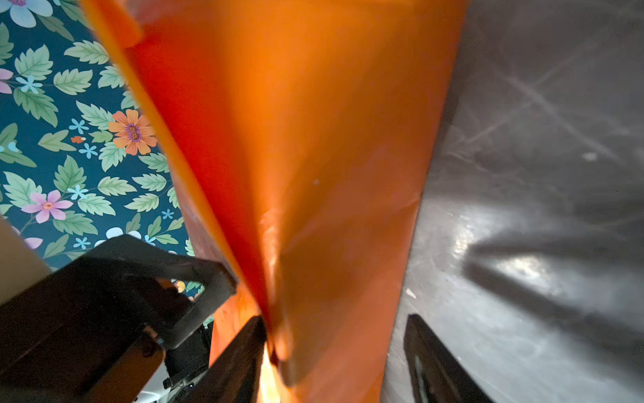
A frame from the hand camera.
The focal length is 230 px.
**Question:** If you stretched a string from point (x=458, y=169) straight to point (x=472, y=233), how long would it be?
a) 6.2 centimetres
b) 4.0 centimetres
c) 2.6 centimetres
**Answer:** c)

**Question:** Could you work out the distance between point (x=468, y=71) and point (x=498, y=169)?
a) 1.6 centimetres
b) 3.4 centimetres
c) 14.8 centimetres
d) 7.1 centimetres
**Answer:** b)

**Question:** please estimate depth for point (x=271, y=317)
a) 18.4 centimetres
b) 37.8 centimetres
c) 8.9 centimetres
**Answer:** c)

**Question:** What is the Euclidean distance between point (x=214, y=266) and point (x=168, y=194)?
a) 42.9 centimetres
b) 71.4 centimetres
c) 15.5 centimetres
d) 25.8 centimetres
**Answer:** b)

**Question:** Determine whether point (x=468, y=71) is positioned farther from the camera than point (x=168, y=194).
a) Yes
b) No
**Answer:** b)

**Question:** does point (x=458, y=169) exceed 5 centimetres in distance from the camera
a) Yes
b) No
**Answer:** a)

